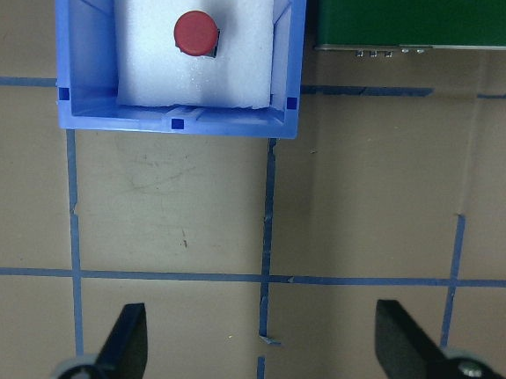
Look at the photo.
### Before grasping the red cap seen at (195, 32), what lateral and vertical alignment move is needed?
The end effector points straight at the red cap seen at (195, 32) after shifting 0.040 m to the left and 0.156 m up.

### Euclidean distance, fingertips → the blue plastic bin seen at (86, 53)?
Measured from the fingertips, the blue plastic bin seen at (86, 53) is 0.292 m away.

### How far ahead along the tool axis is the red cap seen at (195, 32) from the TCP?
The red cap seen at (195, 32) lies ahead of the gripper tips, along the gripper axis, by 0.214 m.

